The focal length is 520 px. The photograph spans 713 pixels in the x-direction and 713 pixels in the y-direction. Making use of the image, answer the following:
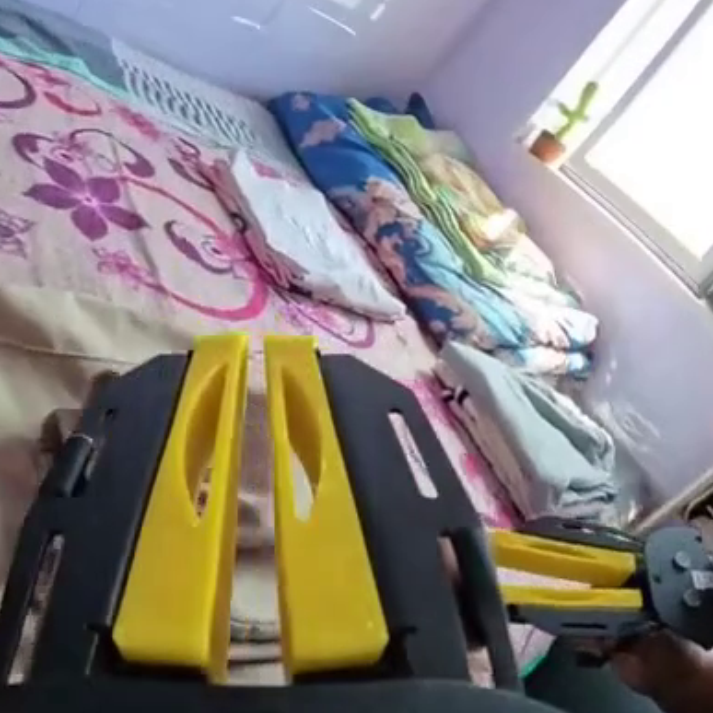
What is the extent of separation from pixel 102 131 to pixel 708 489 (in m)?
1.610

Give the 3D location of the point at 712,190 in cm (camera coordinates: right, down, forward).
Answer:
(134.9, -58.6, 165.0)

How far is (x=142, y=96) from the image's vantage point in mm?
1178

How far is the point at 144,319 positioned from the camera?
19.19 inches

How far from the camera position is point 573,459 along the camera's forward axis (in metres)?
1.005

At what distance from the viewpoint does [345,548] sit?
0.249 ft

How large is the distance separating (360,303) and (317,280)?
135 millimetres

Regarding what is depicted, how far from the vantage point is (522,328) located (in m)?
1.304

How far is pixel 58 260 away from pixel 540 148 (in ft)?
6.562

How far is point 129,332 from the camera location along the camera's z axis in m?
0.458

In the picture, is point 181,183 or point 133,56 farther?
point 133,56

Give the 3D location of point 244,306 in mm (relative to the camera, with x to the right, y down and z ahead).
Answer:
(-161, -72, 731)

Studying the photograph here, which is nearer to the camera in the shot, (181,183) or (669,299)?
(181,183)

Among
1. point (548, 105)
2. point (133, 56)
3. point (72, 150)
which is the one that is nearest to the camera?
point (72, 150)

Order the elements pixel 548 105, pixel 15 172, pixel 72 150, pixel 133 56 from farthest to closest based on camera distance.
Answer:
pixel 548 105 > pixel 133 56 > pixel 72 150 > pixel 15 172

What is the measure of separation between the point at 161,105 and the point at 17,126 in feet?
2.260

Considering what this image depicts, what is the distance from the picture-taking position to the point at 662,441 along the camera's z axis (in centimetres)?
161.8

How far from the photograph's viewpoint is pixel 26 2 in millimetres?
1117

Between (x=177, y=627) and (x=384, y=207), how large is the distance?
1.428 metres

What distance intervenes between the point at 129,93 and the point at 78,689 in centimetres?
141.4

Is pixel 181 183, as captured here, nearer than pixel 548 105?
Yes

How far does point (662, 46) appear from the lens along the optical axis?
5.632 feet

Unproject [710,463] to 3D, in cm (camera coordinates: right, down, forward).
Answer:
(119.2, 35.6, 151.6)
